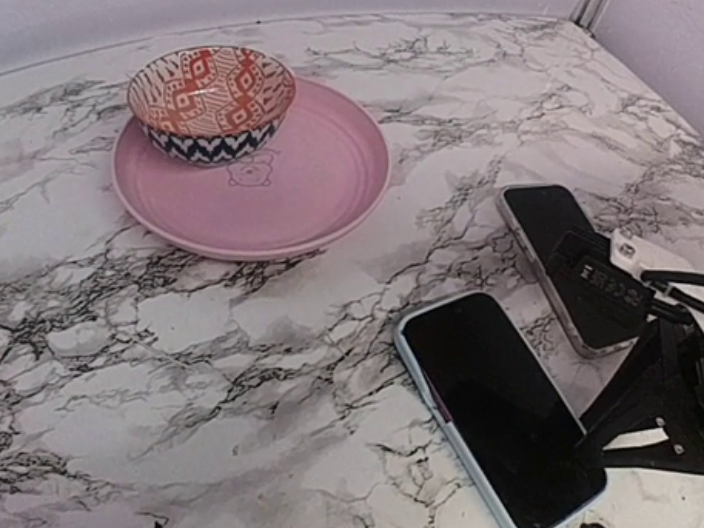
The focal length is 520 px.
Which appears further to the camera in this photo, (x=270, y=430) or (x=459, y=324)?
(x=459, y=324)

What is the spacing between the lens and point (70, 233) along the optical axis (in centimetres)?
31.9

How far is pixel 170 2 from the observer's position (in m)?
0.487

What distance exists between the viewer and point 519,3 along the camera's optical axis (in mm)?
684

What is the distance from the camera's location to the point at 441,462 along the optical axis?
265 mm

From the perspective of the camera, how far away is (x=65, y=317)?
0.281 metres

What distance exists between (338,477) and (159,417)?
10.0 cm

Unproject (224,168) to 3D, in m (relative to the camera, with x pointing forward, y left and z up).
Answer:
(0.369, 0.093, 0.070)

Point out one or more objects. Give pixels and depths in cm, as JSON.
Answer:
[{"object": "pink plate", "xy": [327, 190], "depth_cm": 37.1}, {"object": "red-and-white patterned bowl", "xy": [210, 102], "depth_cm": 38.8}, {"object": "dark-faced slab", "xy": [544, 227], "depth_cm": 37.5}]

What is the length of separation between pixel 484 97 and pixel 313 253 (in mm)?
276

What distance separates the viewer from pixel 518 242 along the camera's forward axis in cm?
37.7

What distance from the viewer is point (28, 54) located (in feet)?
1.463

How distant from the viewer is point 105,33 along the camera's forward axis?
47.6cm

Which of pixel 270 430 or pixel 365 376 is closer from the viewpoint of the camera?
pixel 270 430

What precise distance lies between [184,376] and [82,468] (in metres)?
0.077

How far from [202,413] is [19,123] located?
1.029 feet

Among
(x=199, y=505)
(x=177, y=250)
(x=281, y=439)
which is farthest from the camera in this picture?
(x=177, y=250)

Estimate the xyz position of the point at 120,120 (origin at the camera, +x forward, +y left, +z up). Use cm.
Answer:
(39.5, 19.2, 12.1)
